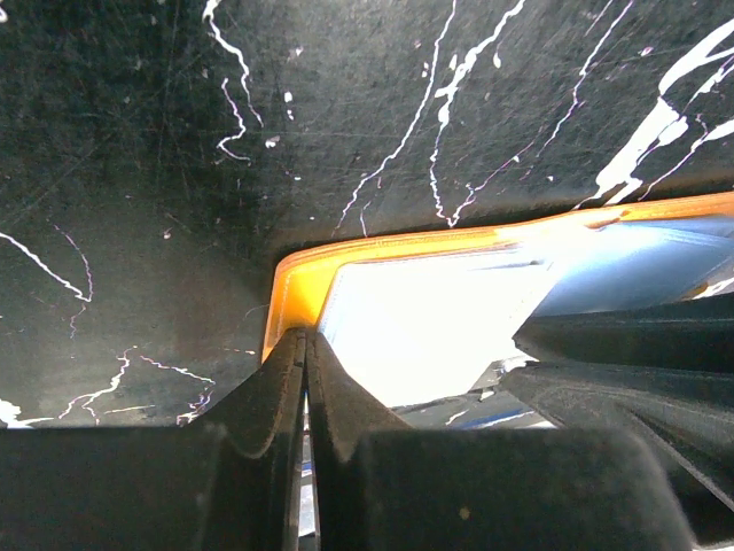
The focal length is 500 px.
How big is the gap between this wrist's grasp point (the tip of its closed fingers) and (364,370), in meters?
0.030

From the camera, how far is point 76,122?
0.068 m

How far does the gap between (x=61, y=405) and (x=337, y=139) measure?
0.390ft

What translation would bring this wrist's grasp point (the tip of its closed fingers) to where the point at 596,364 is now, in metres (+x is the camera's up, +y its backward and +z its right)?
(-0.010, -0.025, 0.095)

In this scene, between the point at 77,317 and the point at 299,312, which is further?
the point at 299,312

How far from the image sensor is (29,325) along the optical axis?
0.103 m

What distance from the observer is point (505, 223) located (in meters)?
0.138

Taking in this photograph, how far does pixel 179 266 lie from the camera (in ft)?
0.342

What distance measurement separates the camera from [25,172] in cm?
7.2

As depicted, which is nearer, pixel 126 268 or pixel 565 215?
pixel 126 268

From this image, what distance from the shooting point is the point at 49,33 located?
0.057 m

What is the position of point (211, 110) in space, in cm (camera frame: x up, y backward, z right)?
(2.6, -7.5, -2.4)

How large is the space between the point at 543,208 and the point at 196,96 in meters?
0.098

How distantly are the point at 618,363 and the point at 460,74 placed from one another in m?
0.140

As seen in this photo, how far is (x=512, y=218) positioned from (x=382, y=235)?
0.038m

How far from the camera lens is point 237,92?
0.244 ft

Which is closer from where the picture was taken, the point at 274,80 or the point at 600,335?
the point at 274,80

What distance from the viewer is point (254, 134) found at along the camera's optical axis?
8.2 centimetres

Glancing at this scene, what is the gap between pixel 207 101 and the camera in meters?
0.073

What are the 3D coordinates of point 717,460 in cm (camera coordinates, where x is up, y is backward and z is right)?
(-5.6, -16.2, 10.6)

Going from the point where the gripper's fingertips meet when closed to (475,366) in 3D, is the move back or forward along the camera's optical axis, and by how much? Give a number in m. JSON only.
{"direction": "forward", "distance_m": 0.051}

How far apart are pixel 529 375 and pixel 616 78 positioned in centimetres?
9.8

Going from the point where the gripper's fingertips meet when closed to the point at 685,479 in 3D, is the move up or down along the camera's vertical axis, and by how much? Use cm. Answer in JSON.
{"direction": "down", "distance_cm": 4.7}

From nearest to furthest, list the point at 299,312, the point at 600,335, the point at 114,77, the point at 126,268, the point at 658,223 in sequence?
the point at 114,77, the point at 126,268, the point at 299,312, the point at 658,223, the point at 600,335

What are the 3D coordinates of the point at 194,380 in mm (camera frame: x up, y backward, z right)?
(-34, -155, -56)

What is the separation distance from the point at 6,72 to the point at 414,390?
0.171m

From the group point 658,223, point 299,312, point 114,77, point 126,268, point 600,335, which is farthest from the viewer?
point 600,335
